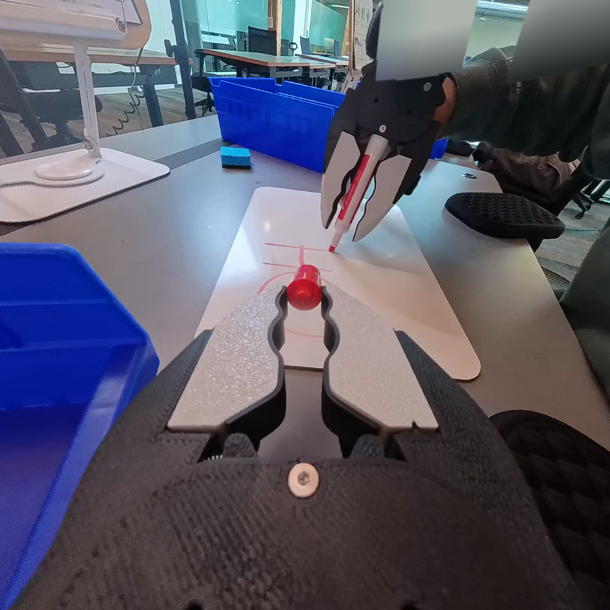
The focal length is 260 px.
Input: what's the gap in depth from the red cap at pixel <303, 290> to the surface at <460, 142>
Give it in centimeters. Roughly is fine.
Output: 73 cm
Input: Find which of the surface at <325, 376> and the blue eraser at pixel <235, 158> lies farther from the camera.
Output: the blue eraser at pixel <235, 158>
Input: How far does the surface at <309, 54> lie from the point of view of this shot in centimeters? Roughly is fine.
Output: 462 cm
